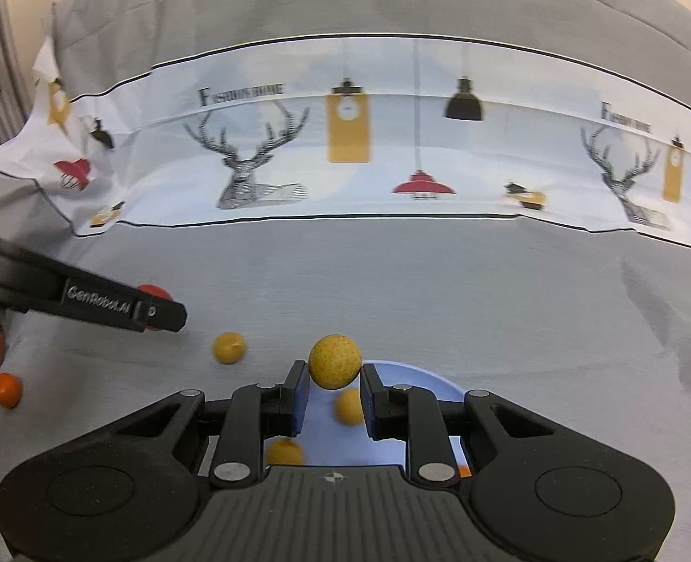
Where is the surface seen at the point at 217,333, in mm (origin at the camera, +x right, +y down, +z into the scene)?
(-119, 49, 307)

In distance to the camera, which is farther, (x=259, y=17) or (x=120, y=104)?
(x=120, y=104)

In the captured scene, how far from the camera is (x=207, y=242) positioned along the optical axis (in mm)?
394

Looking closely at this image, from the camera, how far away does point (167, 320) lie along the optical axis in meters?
0.18

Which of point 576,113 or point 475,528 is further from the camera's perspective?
point 576,113

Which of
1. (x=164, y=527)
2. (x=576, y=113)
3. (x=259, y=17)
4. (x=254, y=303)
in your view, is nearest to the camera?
(x=164, y=527)

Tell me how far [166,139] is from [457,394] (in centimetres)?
54.4

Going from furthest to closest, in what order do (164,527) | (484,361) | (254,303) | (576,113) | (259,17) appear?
1. (576,113)
2. (259,17)
3. (254,303)
4. (484,361)
5. (164,527)

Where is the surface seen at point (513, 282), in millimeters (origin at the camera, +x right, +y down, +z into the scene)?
(174, 0, 331)

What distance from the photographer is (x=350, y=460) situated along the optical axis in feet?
0.73

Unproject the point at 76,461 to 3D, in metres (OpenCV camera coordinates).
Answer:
(-0.053, 0.035, 0.046)

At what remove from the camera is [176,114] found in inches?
17.89

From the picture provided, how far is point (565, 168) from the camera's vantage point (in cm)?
46.0

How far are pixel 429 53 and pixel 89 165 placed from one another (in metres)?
0.53

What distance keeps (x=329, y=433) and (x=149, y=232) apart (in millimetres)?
350

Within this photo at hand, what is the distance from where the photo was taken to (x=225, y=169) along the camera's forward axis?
0.50 m

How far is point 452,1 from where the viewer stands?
0.35m

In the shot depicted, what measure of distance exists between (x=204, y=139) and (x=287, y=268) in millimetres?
297

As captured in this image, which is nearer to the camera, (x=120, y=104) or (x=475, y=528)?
(x=475, y=528)

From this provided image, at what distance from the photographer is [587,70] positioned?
14.37 inches

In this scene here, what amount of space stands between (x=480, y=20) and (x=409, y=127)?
0.20m

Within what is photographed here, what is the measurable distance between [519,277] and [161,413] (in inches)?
13.77

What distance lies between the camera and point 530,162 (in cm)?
46.5
